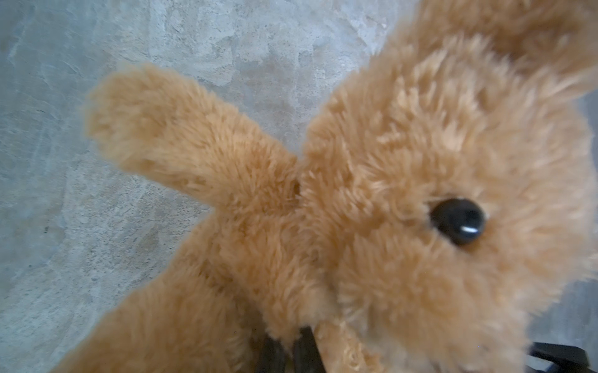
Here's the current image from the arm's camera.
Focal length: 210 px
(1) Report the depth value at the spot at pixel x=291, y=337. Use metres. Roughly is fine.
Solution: 0.07 m.
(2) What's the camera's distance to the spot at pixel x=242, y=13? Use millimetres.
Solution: 214 mm.
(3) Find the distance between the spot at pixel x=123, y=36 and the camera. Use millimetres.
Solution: 176 mm.
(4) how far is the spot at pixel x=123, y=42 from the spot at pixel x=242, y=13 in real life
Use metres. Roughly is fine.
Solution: 0.11 m.
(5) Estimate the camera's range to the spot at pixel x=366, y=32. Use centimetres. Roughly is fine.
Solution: 27 cm.
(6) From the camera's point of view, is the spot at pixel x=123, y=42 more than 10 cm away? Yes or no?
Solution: Yes.
